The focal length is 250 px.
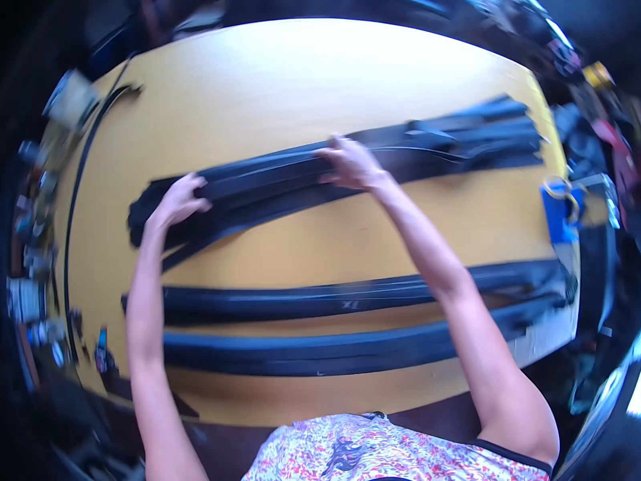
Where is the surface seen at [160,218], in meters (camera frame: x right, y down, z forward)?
(-0.285, -0.038, 0.368)

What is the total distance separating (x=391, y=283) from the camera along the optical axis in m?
0.50

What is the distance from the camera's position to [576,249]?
1.852 feet

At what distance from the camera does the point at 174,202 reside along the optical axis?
39.2 cm

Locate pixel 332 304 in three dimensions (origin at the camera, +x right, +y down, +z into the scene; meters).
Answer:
(0.024, 0.136, 0.512)

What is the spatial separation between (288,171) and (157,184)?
34.9cm

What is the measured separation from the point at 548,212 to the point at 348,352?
0.76 meters

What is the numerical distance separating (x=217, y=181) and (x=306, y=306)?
1.071 ft

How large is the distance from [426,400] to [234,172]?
75.2 cm

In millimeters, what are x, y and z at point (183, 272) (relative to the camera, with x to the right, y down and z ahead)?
(-324, 74, 510)

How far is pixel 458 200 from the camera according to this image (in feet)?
1.83

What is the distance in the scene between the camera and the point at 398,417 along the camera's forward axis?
1.10m

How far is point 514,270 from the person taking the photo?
0.54m

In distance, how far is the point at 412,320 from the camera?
49.2 centimetres

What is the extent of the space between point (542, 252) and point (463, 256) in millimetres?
344

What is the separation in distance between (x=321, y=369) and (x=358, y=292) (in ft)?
0.67

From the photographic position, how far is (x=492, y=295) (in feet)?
1.68

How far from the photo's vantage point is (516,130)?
22.18 inches
